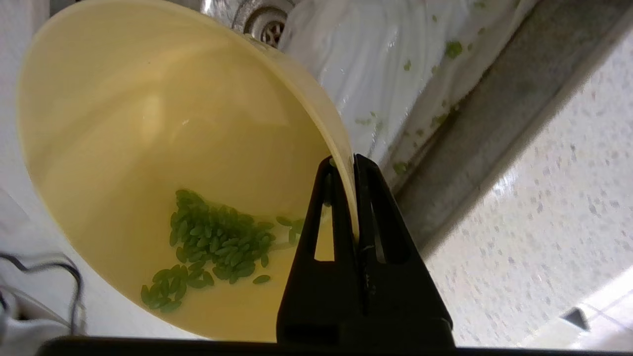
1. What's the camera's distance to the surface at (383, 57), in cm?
38.0 centimeters
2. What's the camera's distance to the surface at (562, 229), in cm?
20.1 centimeters
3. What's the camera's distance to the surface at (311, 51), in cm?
40.2 centimeters
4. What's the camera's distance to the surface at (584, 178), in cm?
18.9 centimeters
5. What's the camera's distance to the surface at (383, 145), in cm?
41.3 centimeters
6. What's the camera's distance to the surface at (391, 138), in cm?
41.0 centimeters
